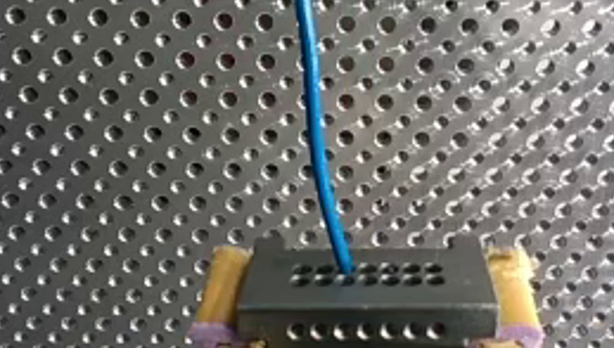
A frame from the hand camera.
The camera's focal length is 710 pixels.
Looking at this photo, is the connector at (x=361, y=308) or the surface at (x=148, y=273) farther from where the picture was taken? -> surface at (x=148, y=273)
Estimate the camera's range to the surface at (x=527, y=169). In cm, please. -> 35.9
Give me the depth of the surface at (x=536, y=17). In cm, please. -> 32.8
